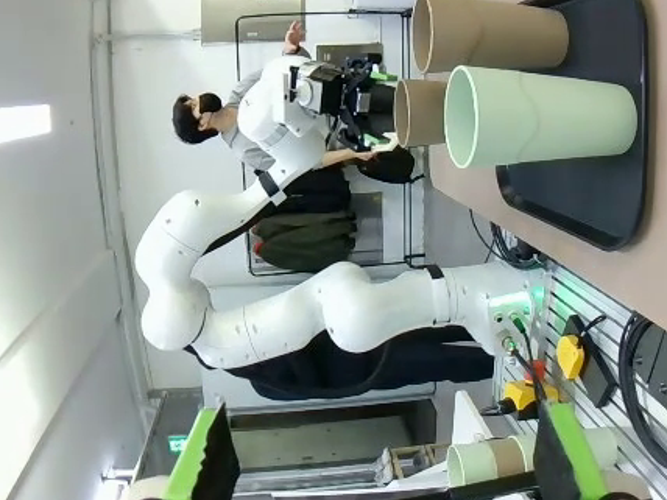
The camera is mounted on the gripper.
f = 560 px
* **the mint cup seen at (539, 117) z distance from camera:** 1.4 feet
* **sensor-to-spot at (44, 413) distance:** 10.1 feet
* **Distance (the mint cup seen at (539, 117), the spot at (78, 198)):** 13.5 feet
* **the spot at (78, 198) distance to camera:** 13.0 feet
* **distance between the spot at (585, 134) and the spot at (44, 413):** 11.4 feet
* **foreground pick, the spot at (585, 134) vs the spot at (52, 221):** The spot at (585, 134)
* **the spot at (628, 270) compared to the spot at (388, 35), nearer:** The spot at (628, 270)
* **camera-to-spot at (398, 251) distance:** 15.4 feet
